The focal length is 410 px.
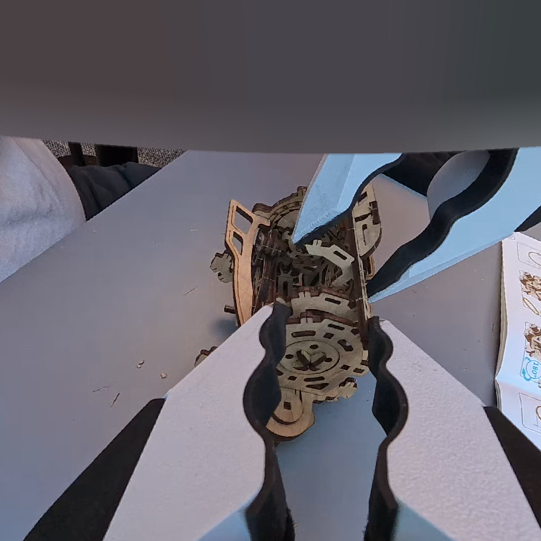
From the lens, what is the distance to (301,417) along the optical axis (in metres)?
0.171

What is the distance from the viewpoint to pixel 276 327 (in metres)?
0.127

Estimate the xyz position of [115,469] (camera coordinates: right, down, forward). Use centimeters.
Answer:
(-2.9, 3.8, 7.7)

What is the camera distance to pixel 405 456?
7.1cm

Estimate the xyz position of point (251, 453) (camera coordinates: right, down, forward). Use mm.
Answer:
(-4, 36, 77)

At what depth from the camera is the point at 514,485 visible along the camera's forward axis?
2.43 inches

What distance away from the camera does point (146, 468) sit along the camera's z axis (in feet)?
0.251

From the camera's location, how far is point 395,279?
163mm

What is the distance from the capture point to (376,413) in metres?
0.104

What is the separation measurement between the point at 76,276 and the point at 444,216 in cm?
18.7

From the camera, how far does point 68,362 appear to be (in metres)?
0.204

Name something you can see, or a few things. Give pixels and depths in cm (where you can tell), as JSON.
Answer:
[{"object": "wooden model", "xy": [304, 287]}, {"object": "bench", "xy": [55, 340], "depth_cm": 21.1}]
